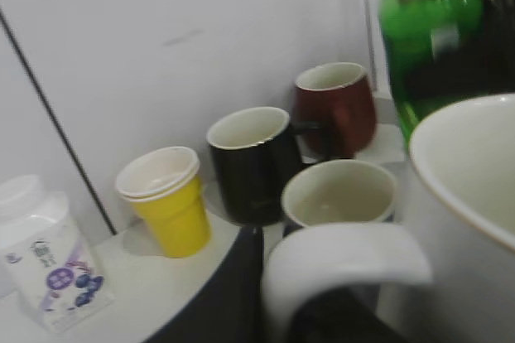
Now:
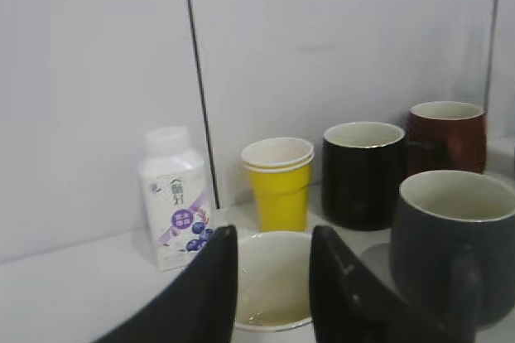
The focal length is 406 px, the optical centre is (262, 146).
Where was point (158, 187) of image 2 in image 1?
[17, 257]
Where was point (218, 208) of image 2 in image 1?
[114, 234]
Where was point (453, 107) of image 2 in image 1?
[336, 69]
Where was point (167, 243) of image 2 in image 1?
[51, 308]
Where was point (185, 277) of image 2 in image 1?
on the gripper
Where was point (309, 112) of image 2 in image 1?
[190, 107]
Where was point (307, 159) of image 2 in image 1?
[190, 173]
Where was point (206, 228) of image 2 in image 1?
[93, 277]
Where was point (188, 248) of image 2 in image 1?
[78, 304]
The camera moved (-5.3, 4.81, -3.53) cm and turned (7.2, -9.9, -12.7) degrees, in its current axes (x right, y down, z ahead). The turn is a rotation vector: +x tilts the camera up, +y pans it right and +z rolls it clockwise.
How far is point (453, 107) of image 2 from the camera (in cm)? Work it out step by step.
Same point in image 1: (336, 69)
Lens distortion: small
Corrected for the turn = (336, 69) rotated by (-7.2, 9.9, 12.7) degrees = (420, 145)
Shift in y = 145 - 107 = 38 px
Pixels from centre = 145 - 146 = -1 px
Depth = (focal length × move down - pixels from centre × move ahead) / shift = (406 × 4.81 - (-1) × (-3.53)) / 38 = (1952.86 - 3.53) / 38 = 1949.33 / 38 = 51.3 cm
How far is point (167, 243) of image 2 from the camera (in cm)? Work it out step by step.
Same point in image 1: (51, 308)
Lens distortion: small
Corrected for the turn = (51, 308) rotated by (-7.2, 9.9, 12.7) degrees = (91, 312)
Shift in x = 91 - 167 = -76 px
Pixels from centre = 91 - 262 = -171 px
Depth = (focal length × move right - pixels from centre × move ahead) / shift = (406 × (-5.3) - (-171) × (-3.53)) / (-76) = (-2151.8 - 603.63) / (-76) = -2755.43 / (-76) = 36.3 cm
